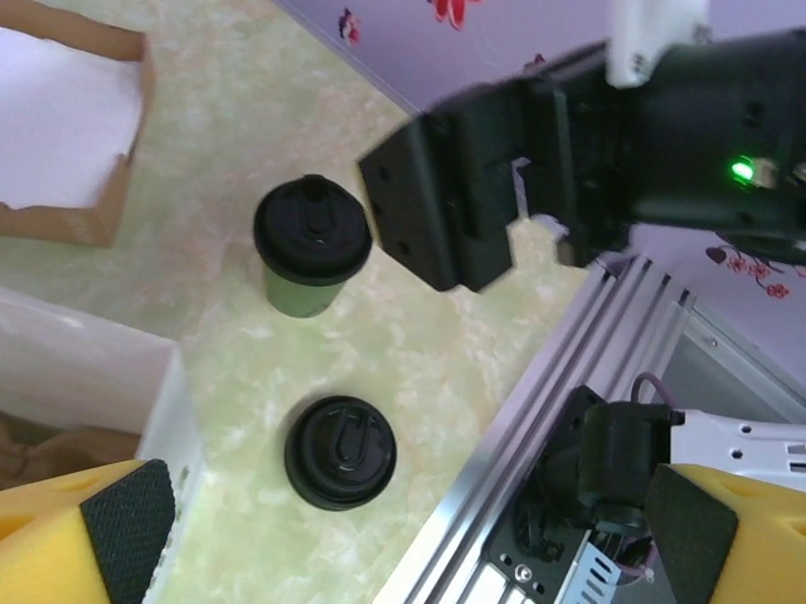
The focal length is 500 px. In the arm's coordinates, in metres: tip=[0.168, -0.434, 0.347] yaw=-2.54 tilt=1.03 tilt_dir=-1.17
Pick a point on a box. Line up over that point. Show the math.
Box: pixel (77, 225)
Spot straight below the gripper: (276, 533)
Gap right in the picture ~ -0.187 m
Gap up in the picture ~ 0.215 m
Picture right, in the arm's axes = (cos(yaw), sin(yaw)) = (cos(-2.54), sin(-2.54)) = (-0.824, -0.566)
Picture up, in the arm's axes = (-sin(yaw), cos(yaw)) = (0.566, -0.824)
Move = gap right * picture right + gap up * picture up = -0.187 * (-0.824, -0.566) + 0.215 * (0.566, -0.824) = (0.276, -0.071) m
Target = tip + move = (0.168, -0.434) + (0.276, -0.071) = (0.444, -0.505) m
Distance to move = sqrt(0.276**2 + (-0.071)**2) = 0.285 m
Lined up to begin with (within 0.02 m)? 0.285 >= 0.02, so no
